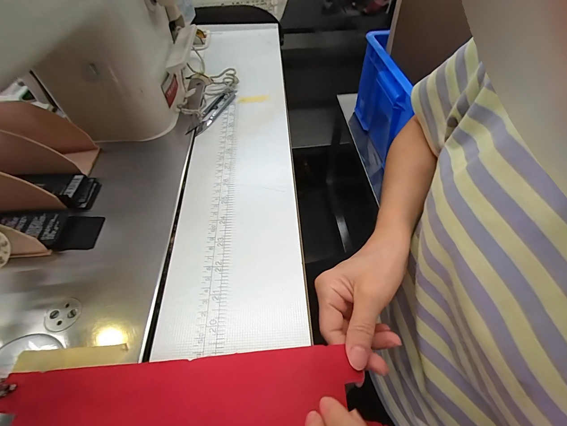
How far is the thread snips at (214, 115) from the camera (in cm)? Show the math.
Endpoints: (235, 91), (195, 135)
Actual size ≈ 8.0 cm
Size in pixels = √((235 − 195)² + (135 − 91)²) = 59 px
Focal length ≈ 280 px
Distance from the camera = focal length × actual size ÷ size in pixels = 280 × 8.0 ÷ 59 = 38.0 cm
